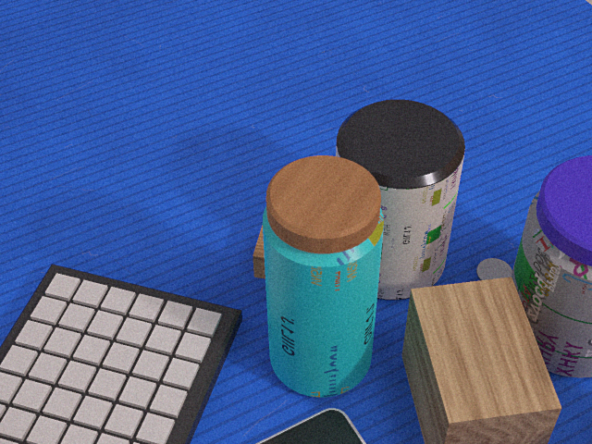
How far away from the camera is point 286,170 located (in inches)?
18.03

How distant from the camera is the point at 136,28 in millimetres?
780

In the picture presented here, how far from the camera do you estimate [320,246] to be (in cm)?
43.4

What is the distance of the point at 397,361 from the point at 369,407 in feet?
0.120

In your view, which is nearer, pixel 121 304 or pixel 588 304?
pixel 588 304

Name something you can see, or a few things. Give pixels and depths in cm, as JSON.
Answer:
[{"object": "jar", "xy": [322, 273], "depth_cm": 44.6}, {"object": "coin", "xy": [493, 269], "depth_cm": 59.8}]

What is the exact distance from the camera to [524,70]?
29.02 inches

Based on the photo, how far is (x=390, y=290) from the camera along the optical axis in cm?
57.2

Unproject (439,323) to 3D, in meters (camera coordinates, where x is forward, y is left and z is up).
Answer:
(0.491, -0.077, -0.054)

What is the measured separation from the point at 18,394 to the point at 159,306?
0.317ft

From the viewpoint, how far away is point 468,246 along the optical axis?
61.4 cm

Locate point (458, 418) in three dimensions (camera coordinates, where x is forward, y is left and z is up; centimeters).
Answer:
(45.3, -8.0, -9.7)

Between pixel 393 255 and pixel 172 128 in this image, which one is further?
pixel 172 128

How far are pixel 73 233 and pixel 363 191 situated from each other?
0.844ft

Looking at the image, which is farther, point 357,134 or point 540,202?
point 357,134

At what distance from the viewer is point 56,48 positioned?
763 mm

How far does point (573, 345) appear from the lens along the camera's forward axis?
1.693ft

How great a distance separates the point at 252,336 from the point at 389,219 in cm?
11.6
